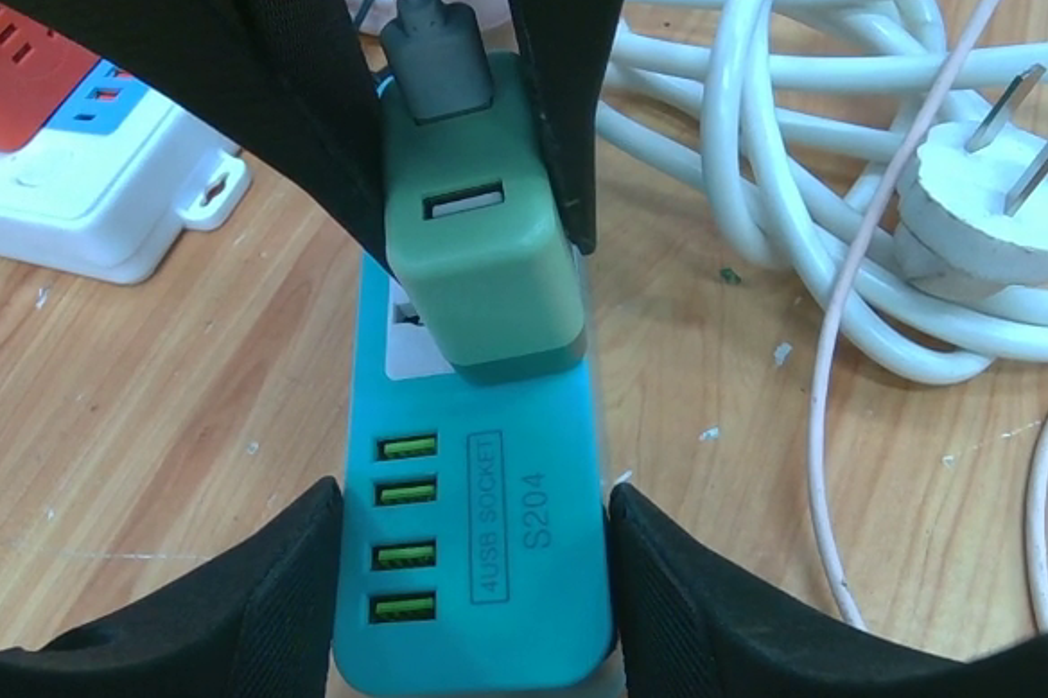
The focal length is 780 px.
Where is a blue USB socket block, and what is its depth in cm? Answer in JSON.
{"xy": [476, 636], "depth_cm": 12.6}
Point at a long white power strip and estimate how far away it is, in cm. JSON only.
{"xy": [79, 205], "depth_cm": 21.3}
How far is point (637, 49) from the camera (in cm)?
18.3
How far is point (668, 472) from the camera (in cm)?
16.9
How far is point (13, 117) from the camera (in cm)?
22.7
